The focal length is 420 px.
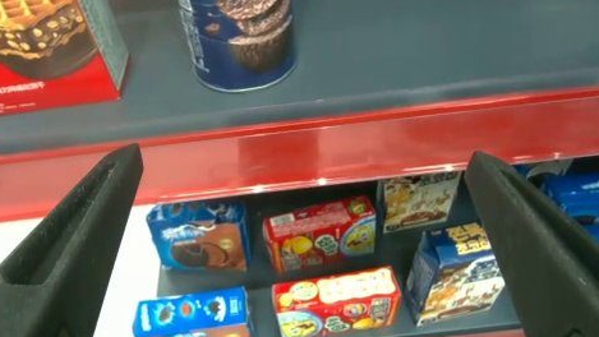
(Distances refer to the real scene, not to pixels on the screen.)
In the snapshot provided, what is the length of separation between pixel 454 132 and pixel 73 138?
0.197 meters

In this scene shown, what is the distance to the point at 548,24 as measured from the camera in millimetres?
254

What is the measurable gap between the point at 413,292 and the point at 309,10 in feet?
1.095

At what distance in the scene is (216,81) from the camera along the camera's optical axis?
0.722 feet

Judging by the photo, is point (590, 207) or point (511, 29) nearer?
point (511, 29)

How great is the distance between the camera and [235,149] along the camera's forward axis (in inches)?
8.37

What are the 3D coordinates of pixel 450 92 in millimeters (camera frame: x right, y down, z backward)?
(76, -38, -220)

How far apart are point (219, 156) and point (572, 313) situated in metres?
0.165

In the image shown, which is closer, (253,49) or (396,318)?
(253,49)

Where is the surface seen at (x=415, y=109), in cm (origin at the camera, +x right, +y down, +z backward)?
(5.8, -3.0, -21.7)

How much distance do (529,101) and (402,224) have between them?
1.166 ft

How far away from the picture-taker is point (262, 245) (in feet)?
1.820

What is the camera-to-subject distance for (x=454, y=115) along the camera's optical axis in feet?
0.708

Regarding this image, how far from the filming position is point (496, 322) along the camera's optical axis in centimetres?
47.5

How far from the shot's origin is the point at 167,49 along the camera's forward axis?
0.846ft

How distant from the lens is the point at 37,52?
0.200 m

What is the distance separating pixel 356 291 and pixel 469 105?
0.906 feet

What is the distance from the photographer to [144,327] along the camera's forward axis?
1.385 ft

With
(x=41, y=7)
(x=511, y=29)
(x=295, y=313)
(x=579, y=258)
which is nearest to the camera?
(x=579, y=258)

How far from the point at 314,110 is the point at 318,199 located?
12.61 inches

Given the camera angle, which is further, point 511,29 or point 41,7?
point 511,29

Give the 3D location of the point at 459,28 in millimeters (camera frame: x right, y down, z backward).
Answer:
(94, -82, -256)

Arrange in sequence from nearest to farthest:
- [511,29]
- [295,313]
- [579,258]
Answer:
[579,258] → [511,29] → [295,313]
